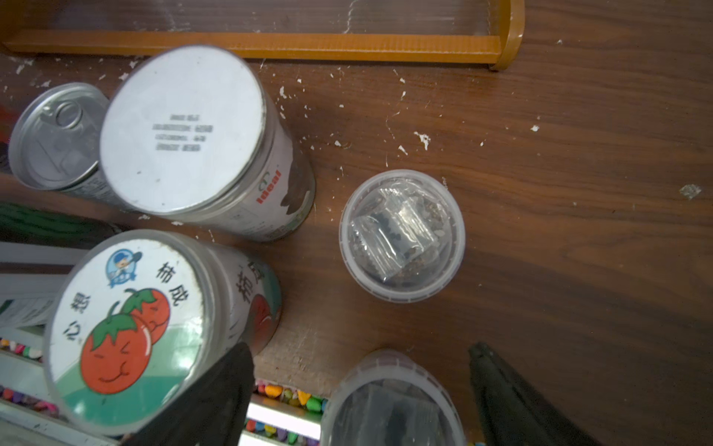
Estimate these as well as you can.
| depth at the spot at pixel <548, 361> (centimeters) | 18 |
| depth of the spot at pixel <119, 348> (centimeters) | 11 |
| camera-to-spot at pixel <251, 387> distance (centimeters) | 10 |
| closer to viewer the spot at pixel <503, 322> vs the spot at pixel <101, 401> | spot at pixel <101, 401> |
| the spot at pixel <575, 374> z distance from camera (centimeters) | 17 |
| the spot at pixel <600, 170> depth value (centimeters) | 20 |
| point-to-point distance the spot at pixel <600, 170>–the spot at pixel <503, 322> (centimeters) | 14 |
